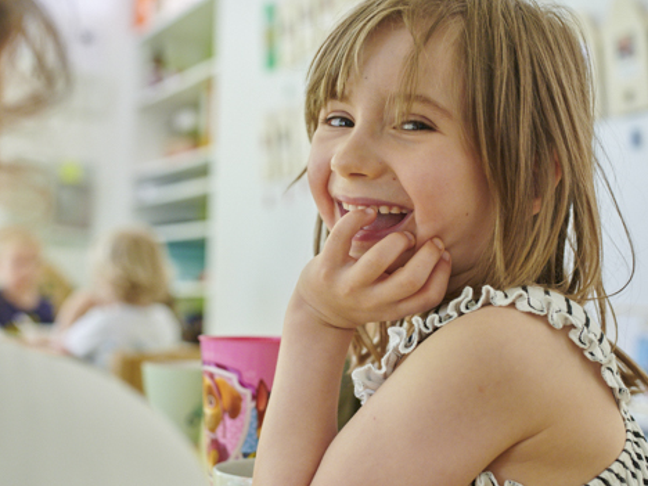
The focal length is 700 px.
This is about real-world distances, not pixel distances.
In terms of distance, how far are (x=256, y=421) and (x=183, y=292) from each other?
351cm

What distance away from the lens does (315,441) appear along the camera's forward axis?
19.9 inches

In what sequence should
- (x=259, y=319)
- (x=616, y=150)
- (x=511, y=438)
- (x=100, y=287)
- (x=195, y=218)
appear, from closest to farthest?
(x=511, y=438), (x=616, y=150), (x=100, y=287), (x=259, y=319), (x=195, y=218)

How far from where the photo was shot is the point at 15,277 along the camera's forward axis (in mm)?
3431

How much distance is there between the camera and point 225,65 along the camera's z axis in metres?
3.67

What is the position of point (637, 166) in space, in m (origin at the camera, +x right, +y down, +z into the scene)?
(0.83, -0.20, 1.86)

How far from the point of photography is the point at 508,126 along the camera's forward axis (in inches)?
21.6

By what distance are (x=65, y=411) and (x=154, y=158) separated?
14.8ft

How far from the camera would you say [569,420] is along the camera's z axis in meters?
0.49

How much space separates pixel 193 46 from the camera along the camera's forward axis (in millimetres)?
4490

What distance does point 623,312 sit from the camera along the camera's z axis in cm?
181

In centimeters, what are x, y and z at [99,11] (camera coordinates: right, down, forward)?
(-144, -148, 448)

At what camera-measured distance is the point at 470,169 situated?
555 millimetres

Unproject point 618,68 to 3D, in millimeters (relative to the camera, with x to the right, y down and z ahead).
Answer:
(794, -471, 1906)

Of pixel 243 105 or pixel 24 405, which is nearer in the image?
pixel 24 405

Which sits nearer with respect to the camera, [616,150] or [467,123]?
[467,123]

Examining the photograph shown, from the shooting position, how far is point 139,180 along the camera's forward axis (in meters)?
4.52

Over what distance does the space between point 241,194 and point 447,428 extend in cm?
313

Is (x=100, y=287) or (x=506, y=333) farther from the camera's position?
(x=100, y=287)

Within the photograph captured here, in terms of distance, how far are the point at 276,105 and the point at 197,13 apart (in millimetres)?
1143

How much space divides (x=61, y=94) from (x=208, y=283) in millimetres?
3534

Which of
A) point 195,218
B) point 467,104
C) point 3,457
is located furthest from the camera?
point 195,218

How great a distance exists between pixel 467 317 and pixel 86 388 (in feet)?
0.99
